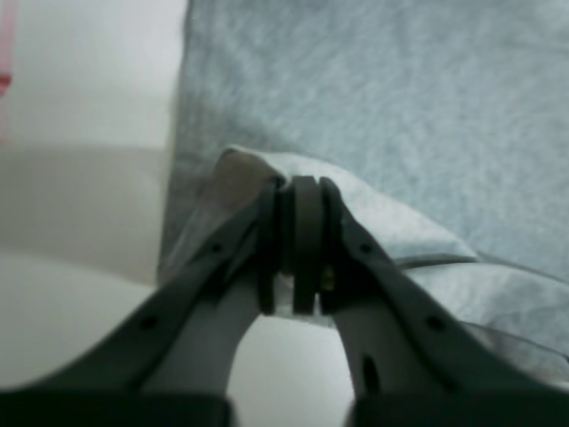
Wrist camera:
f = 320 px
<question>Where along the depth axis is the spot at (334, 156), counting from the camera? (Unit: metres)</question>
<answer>0.224 metres.</answer>
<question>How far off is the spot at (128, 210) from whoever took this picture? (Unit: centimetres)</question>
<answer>19.6 centimetres.</answer>
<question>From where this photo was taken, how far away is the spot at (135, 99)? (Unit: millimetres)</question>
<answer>200 millimetres.</answer>
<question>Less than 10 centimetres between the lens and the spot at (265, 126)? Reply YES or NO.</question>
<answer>NO.</answer>
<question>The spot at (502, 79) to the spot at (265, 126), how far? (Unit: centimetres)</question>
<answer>19.2 centimetres.</answer>
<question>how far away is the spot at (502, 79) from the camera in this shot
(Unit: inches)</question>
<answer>9.7 inches.</answer>
